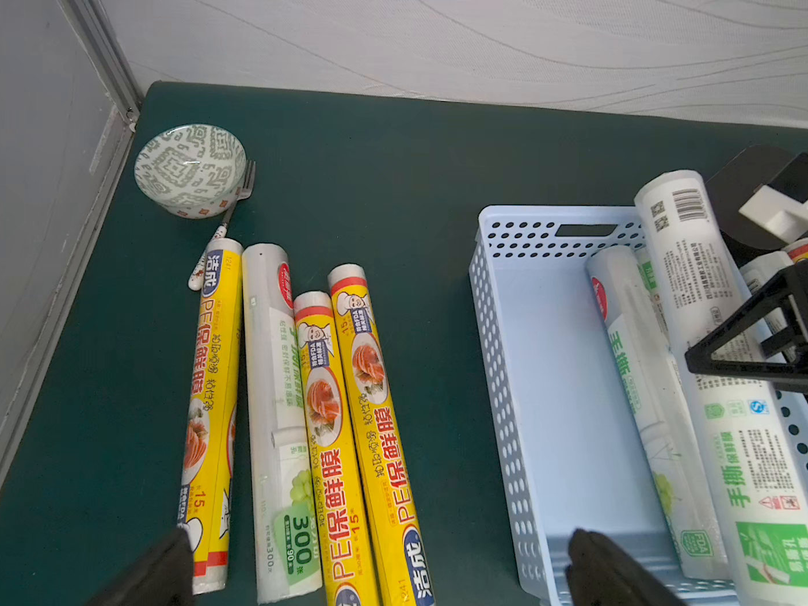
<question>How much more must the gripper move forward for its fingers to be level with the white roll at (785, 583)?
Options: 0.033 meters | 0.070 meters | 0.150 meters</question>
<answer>0.070 meters</answer>
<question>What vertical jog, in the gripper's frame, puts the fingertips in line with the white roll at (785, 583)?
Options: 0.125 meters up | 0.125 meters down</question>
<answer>0.125 meters down</answer>
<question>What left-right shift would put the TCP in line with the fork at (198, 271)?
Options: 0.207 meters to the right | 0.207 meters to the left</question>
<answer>0.207 meters to the left</answer>
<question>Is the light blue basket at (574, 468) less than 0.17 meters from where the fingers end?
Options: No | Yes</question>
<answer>No</answer>
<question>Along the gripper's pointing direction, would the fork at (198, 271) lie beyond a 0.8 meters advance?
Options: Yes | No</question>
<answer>No</answer>
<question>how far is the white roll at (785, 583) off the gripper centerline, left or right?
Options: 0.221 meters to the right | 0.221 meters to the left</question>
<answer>0.221 meters to the right</answer>
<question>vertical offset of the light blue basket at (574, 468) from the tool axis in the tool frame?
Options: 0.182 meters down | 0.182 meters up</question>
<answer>0.182 meters down</answer>
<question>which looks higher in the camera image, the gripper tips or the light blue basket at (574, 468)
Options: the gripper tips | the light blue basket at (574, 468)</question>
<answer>the light blue basket at (574, 468)</answer>
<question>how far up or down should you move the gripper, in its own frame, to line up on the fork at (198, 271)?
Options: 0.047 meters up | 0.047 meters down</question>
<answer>0.047 meters down</answer>
